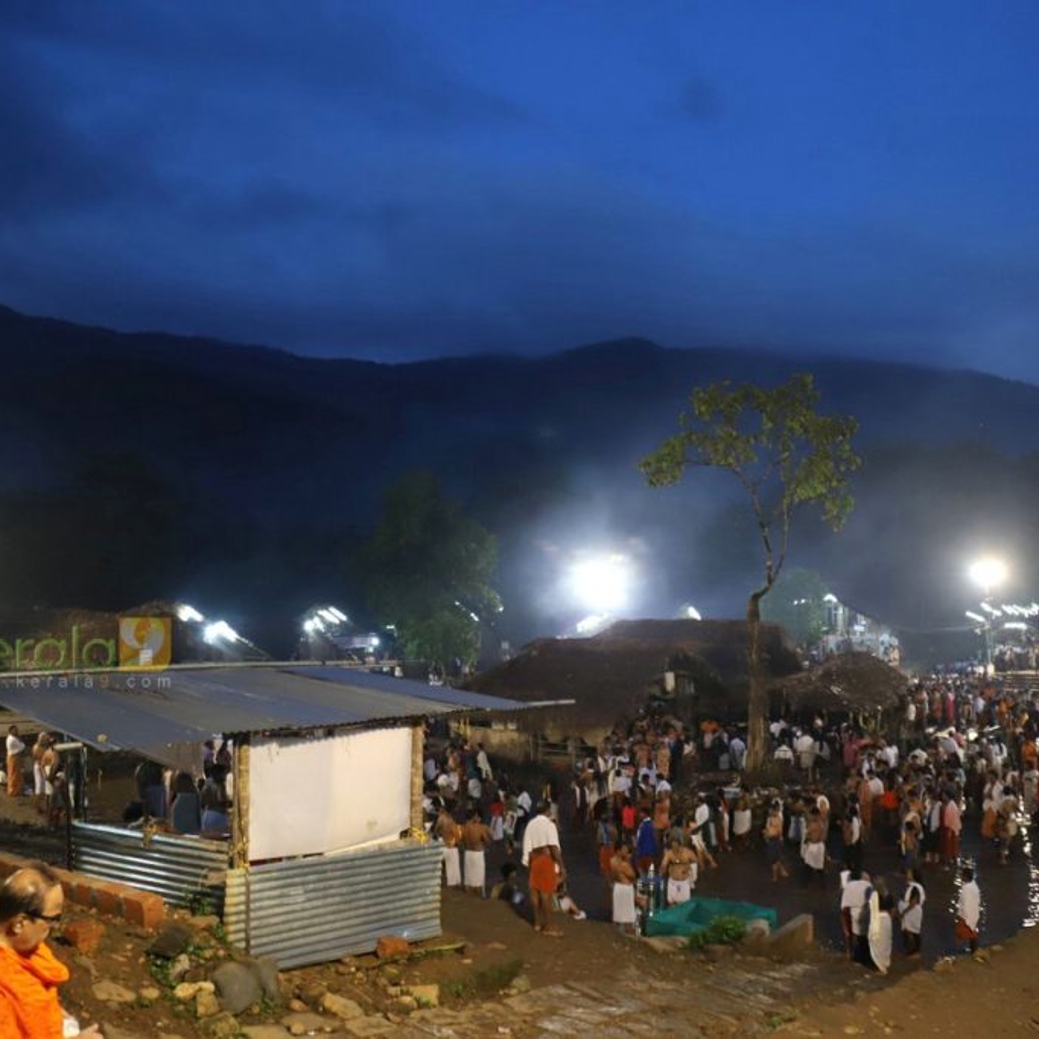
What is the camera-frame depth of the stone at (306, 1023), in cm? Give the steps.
Opposite edges: (282, 1024), (323, 1024)
Physical span across the view ~ 30.1 cm
Apparent span = 323 - 282 = 41 px
Focal length ~ 1070 px
Distance from the camera = focal length * physical span / apparent span = 1070 * 30.1 / 41 = 785.5 cm
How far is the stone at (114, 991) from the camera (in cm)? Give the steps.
Opposite edges: (91, 984), (136, 999)
Physical span across the view ~ 32.9 cm
Apparent span = sqrt((136 - 91)**2 + (999 - 984)**2) = 47 px
Distance from the camera = focal length * physical span / apparent span = 1070 * 32.9 / 47 = 749.0 cm
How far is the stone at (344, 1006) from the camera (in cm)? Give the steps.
Opposite edges: (319, 999), (364, 1016)
Physical span across the view ~ 37.0 cm
Apparent span = sqrt((364 - 319)**2 + (1016 - 999)**2) = 48 px
Distance from the camera = focal length * physical span / apparent span = 1070 * 37.0 / 48 = 824.8 cm
